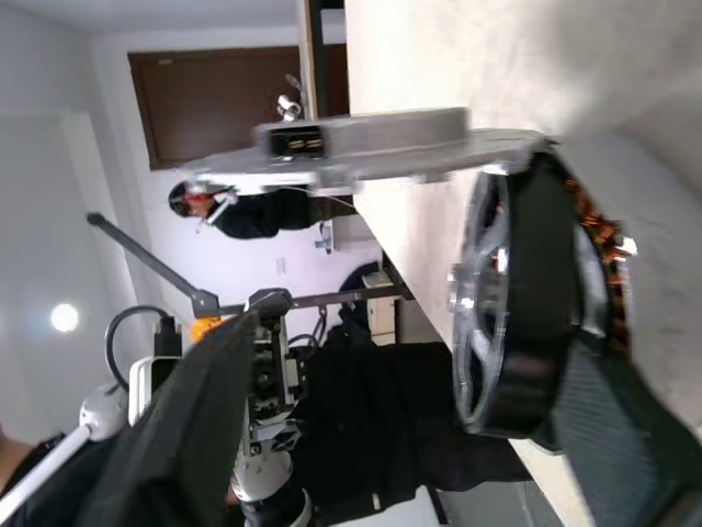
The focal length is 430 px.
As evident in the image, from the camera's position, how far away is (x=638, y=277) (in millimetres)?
97

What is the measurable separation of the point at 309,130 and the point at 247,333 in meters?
0.046

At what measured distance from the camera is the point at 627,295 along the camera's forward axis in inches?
3.80

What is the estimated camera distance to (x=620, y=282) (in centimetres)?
9.6

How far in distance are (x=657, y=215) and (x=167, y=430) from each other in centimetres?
11.0

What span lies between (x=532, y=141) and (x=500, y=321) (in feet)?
0.143

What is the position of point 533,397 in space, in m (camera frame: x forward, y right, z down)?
(0.095, 0.041, 0.030)

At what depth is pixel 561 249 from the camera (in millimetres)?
96

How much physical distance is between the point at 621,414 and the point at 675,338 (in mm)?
46

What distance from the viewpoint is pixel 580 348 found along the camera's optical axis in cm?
8.2

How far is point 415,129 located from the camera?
90 mm

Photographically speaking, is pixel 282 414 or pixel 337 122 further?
pixel 282 414

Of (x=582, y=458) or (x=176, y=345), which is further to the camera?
(x=176, y=345)

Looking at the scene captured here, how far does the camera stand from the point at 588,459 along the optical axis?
0.255 feet

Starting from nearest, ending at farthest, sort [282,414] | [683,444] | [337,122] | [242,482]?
[683,444]
[337,122]
[282,414]
[242,482]

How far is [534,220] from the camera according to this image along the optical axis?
0.099 meters

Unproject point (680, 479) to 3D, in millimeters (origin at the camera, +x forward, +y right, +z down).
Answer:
(61, 47, 31)
